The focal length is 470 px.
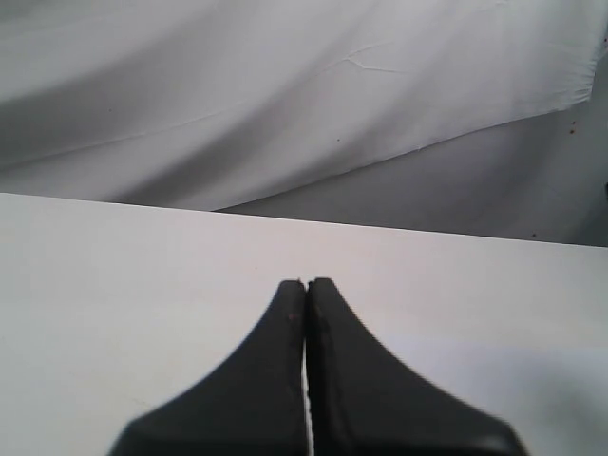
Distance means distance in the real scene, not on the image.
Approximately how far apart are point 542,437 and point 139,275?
43.0 centimetres

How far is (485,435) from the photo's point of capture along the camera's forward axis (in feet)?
0.175

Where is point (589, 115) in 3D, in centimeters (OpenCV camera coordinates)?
(62.8, -20.0, 103.3)

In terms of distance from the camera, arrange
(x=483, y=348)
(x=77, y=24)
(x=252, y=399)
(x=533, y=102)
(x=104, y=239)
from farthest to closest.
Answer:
(x=533, y=102)
(x=77, y=24)
(x=104, y=239)
(x=483, y=348)
(x=252, y=399)

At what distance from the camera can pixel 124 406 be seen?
14.47 inches

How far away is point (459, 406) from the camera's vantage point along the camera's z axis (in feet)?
0.209

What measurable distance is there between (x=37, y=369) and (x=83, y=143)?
0.691 m

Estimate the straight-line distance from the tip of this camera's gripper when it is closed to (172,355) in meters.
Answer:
0.343

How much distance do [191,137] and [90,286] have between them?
0.538m

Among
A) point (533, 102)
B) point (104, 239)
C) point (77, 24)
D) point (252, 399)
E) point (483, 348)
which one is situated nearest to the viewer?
point (252, 399)

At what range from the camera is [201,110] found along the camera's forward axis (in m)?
0.979

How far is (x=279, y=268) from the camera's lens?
59.3 cm

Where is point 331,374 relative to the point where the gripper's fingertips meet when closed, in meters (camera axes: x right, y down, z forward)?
(0.003, -0.006, -0.046)

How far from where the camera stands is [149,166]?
39.93 inches

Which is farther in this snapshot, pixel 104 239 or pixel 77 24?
pixel 77 24

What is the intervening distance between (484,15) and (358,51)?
0.266 meters

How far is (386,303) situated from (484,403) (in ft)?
0.523

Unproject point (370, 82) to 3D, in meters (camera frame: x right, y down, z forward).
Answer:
(0.147, -0.267, 1.004)

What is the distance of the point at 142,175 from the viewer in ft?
3.348

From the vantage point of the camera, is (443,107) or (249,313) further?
(443,107)

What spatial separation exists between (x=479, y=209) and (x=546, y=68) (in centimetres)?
33.8

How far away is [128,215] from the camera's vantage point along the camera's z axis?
2.278ft

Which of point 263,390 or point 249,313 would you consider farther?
point 249,313

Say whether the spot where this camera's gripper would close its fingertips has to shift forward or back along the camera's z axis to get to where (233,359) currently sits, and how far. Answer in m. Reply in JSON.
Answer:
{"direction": "back", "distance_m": 0.041}

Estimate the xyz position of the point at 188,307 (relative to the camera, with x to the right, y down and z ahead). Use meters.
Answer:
(-0.120, 0.107, 0.497)

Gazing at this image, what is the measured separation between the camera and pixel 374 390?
0.068 meters

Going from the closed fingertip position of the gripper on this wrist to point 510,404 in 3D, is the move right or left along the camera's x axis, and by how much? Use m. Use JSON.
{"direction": "right", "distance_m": 0.179}
